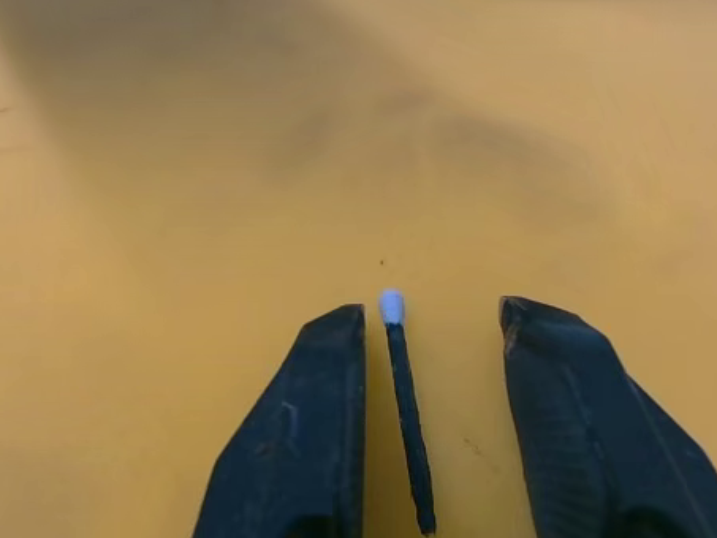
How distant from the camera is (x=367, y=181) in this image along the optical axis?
0.128 metres

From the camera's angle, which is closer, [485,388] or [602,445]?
[602,445]

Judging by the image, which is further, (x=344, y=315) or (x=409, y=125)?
(x=409, y=125)

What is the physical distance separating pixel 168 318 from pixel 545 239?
0.069 metres

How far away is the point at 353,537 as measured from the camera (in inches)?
2.50

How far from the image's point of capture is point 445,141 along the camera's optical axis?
0.442ft

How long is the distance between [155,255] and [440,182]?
0.057 m

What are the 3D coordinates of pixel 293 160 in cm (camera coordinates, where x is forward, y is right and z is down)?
(13.2, -1.4, -2.3)

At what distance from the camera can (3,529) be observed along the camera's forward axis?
0.283ft

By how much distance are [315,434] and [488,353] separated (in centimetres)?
4.1

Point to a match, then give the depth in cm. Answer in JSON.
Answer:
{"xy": [409, 410], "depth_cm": 9.4}

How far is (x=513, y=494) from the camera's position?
86 mm

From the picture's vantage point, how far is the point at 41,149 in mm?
137

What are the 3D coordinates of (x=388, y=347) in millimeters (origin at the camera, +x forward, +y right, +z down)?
(100, 5, 13)

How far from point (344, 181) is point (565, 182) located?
0.046 m

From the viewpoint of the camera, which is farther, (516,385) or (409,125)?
(409,125)

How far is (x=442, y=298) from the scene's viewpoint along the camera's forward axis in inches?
4.20

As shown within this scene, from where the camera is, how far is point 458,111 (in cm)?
14.1
